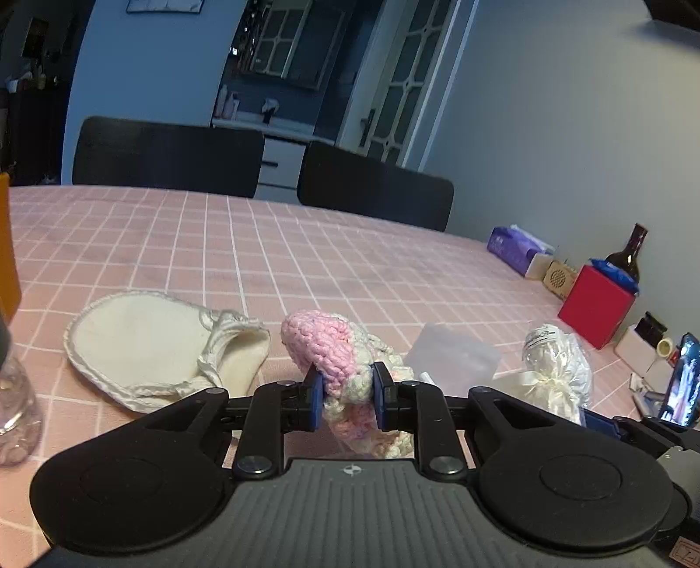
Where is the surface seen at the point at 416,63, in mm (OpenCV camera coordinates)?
(305, -1130, 1323)

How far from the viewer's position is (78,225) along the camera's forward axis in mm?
309

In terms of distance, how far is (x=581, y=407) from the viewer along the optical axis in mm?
178

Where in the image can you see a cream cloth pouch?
[162, 345]

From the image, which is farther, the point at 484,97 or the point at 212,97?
the point at 212,97

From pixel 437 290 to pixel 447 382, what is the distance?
0.206 m

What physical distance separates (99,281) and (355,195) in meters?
0.577

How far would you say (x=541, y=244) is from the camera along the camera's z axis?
0.681m

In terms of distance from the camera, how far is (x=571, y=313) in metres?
0.501

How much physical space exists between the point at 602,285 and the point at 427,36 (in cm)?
148.0

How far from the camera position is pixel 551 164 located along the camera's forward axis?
687mm

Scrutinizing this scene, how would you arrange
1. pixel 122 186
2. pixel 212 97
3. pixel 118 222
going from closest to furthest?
pixel 118 222, pixel 122 186, pixel 212 97

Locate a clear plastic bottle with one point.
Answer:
(13, 402)

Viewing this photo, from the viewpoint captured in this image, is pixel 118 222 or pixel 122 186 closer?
pixel 118 222

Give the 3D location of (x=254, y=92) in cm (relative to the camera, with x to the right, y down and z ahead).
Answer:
(-68.4, -134.6, 185.8)

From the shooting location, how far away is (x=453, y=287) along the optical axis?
0.480 m

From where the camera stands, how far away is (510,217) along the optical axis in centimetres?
82.2

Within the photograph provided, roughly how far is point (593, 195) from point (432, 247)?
0.424 meters

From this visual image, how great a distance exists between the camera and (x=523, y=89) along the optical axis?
733 millimetres
